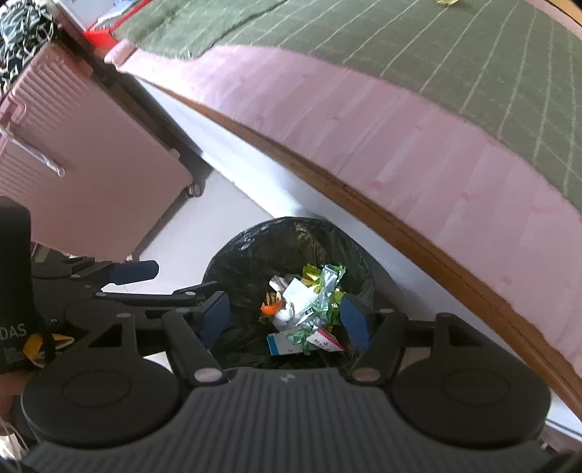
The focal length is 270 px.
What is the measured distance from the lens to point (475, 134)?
0.429 feet

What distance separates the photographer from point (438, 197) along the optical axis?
0.422ft

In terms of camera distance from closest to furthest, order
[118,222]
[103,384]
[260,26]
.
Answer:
[103,384]
[260,26]
[118,222]

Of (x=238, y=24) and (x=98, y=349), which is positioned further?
(x=238, y=24)

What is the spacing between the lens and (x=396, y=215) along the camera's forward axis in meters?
0.133

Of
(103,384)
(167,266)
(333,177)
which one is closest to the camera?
(103,384)

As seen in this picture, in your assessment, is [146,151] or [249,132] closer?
[249,132]

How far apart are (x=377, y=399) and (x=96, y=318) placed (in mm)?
135

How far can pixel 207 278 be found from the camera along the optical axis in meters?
0.446

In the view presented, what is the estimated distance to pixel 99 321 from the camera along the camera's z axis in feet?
0.356

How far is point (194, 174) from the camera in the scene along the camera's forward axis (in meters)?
0.980

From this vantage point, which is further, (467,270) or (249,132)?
(249,132)

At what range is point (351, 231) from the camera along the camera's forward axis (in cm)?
35.8

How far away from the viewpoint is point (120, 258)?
0.884 meters

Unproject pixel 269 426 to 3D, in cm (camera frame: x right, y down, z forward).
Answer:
(-0.4, 3.6, 4.1)

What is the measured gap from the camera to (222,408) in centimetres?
4.5

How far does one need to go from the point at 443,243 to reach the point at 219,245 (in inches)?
32.81

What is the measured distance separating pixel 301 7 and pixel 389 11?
0.090 meters

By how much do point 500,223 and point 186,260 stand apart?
0.934 m

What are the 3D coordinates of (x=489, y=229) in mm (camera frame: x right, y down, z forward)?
(106, -2, 116)

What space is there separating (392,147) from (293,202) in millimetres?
350

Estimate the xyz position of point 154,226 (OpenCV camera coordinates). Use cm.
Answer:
(-53.6, -2.7, 98.8)

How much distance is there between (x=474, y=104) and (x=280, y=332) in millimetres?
511
